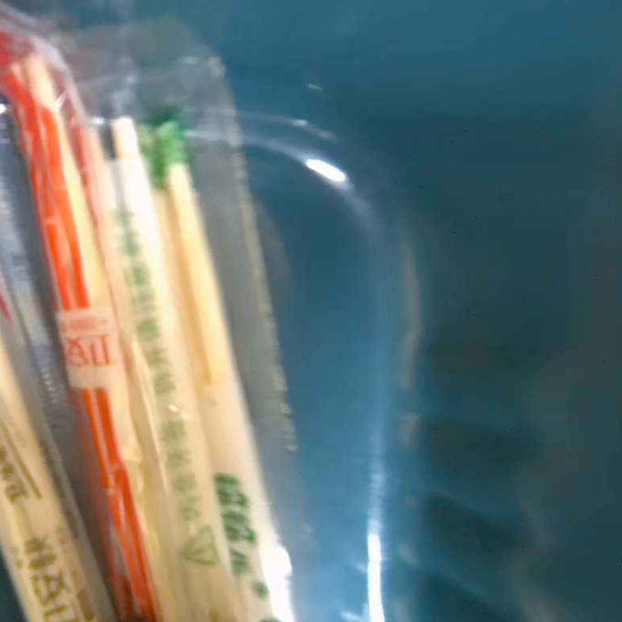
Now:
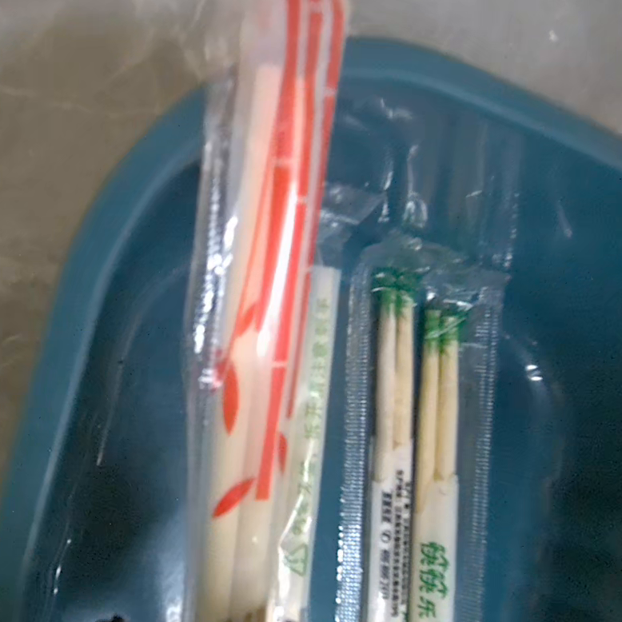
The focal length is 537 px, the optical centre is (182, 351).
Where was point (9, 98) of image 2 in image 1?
out of view
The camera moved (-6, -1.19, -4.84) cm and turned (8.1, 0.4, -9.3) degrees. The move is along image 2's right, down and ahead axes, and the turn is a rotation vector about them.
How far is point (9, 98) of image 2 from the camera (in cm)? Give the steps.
Match in image 1: out of view, so can't triangulate
Estimated depth ~ 12.3 cm
